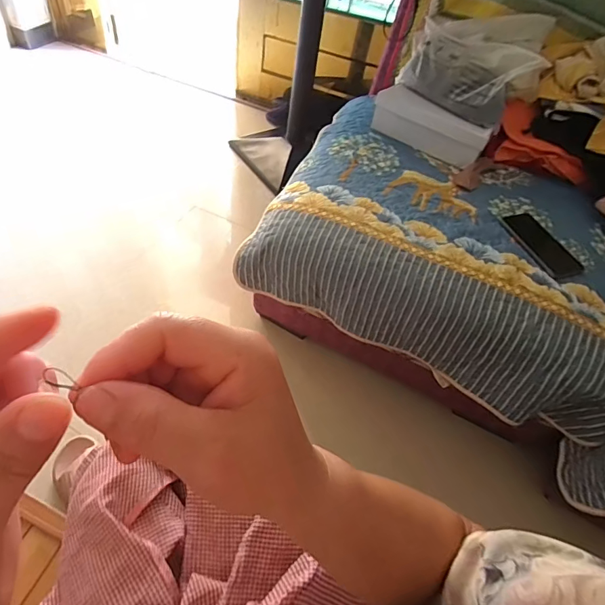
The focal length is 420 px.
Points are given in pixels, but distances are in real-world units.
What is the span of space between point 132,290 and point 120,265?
0.121m

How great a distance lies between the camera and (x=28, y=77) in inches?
74.32

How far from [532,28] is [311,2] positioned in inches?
23.91

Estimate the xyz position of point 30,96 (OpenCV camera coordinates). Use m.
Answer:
(-1.311, -0.995, 1.840)

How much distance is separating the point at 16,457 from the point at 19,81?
8.003 feet

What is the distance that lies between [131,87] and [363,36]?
116.3 centimetres

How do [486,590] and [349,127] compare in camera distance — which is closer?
[486,590]

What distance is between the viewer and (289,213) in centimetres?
87.4

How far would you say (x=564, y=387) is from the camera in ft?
2.622

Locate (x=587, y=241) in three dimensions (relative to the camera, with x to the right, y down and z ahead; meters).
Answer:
(0.585, -0.132, 0.937)

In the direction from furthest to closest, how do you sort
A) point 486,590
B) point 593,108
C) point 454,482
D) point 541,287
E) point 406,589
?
1. point 454,482
2. point 593,108
3. point 541,287
4. point 406,589
5. point 486,590

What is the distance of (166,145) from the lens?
5.880ft

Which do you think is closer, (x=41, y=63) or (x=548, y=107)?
(x=548, y=107)

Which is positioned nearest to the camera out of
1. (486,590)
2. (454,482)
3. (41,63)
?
(486,590)

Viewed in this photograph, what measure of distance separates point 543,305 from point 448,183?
32.9cm

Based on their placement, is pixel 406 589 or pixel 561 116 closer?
pixel 406 589

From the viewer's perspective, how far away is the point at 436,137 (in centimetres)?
101.3

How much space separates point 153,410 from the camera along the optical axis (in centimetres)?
15.3

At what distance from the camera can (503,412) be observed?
850 millimetres

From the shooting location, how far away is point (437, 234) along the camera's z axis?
2.821 feet

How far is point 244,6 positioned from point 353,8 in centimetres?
44.0

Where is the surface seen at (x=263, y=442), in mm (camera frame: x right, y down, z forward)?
(-16, 53, 166)

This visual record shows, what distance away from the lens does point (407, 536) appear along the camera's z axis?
0.941ft
